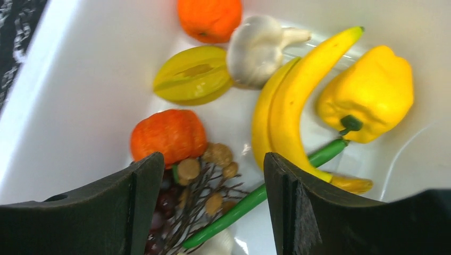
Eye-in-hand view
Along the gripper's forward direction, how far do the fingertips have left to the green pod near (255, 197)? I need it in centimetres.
2.0
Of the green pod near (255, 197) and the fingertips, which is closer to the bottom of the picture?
the green pod near (255, 197)
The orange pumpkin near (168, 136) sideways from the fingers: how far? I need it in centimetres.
4.4 left
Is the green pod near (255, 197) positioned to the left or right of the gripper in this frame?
right
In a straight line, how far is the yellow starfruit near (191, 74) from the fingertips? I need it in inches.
4.9
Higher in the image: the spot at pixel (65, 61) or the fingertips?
the spot at pixel (65, 61)
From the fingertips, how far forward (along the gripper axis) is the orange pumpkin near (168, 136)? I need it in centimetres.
5.0
